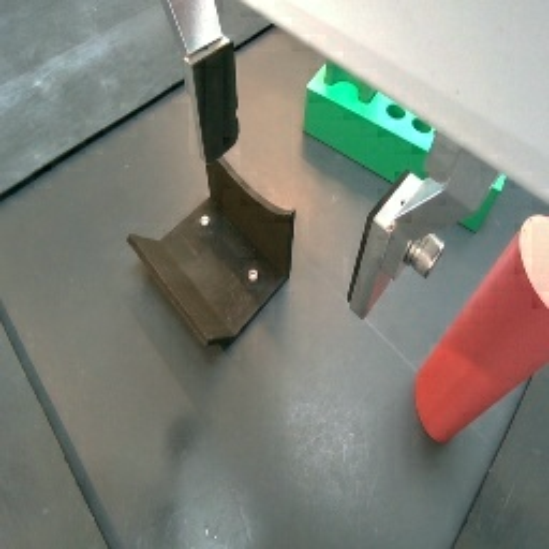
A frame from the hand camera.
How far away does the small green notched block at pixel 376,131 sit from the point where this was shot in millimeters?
382
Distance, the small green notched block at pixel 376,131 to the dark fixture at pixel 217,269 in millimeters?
216
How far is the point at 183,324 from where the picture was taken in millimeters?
321
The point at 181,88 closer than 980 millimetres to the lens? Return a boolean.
true
